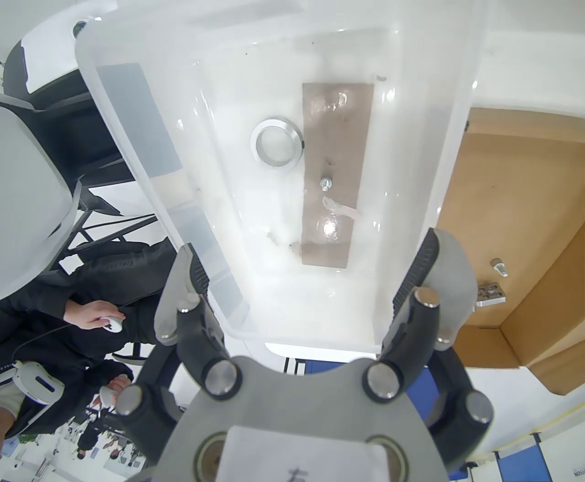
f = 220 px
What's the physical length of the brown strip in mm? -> 214
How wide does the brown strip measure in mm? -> 58
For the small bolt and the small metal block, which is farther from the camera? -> small metal block
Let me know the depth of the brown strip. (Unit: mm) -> 207
